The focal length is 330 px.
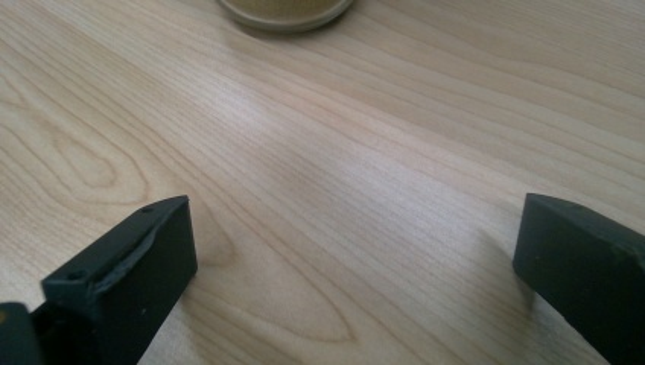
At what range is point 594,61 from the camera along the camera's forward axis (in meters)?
0.164

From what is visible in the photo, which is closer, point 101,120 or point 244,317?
point 244,317

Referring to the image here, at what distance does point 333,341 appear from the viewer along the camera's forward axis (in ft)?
0.357

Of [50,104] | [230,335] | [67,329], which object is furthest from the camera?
[50,104]

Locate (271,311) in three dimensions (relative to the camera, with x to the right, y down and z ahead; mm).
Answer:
(-17, 44, 113)

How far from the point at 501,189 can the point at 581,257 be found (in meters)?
0.064

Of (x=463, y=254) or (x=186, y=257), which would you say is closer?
(x=186, y=257)

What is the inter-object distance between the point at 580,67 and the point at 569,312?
0.141m

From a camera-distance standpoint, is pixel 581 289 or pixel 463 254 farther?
pixel 463 254

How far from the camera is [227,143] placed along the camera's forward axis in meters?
0.142

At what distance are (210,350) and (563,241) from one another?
0.348 ft

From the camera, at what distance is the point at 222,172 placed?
0.136 meters

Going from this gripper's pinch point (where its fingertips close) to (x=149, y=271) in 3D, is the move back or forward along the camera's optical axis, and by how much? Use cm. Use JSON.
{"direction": "back", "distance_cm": 4.2}

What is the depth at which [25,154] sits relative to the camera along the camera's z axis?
0.139 meters

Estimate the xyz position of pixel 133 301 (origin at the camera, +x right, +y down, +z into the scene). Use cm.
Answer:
(-3.7, 2.3, 6.5)

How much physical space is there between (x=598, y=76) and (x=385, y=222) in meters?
0.133

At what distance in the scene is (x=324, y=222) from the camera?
127 millimetres

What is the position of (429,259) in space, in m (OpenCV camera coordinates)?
(0.040, 0.028, 0.121)

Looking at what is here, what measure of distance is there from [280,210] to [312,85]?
6.4 cm

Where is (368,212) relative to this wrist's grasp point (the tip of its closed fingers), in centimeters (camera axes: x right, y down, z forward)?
(1.0, 0.3, 1.7)

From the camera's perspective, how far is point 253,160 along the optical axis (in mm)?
139

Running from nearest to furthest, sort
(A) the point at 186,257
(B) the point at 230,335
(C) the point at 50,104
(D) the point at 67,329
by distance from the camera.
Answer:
(D) the point at 67,329 < (A) the point at 186,257 < (B) the point at 230,335 < (C) the point at 50,104

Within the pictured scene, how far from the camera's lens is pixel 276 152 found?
0.140m

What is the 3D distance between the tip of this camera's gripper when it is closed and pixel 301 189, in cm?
2.7

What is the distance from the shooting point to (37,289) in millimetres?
112

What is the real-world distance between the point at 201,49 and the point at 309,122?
7.2 cm

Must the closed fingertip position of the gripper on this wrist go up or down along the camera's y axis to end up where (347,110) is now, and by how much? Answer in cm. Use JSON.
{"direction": "up", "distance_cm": 4.1}
